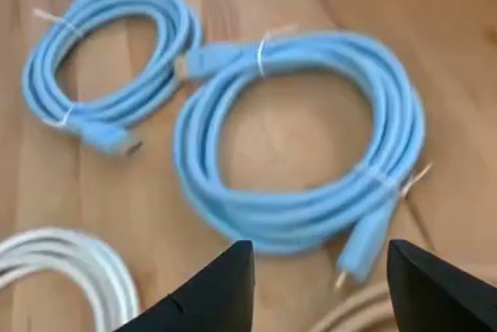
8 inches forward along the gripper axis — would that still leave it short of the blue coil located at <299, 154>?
No.

